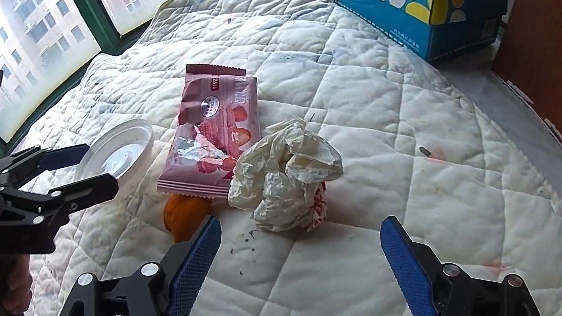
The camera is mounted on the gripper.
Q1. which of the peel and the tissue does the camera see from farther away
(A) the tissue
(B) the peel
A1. (B) the peel

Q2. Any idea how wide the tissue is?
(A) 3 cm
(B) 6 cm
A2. (B) 6 cm

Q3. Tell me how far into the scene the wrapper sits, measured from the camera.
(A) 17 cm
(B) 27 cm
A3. (A) 17 cm

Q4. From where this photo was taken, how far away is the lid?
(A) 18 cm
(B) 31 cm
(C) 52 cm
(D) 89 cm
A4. (A) 18 cm

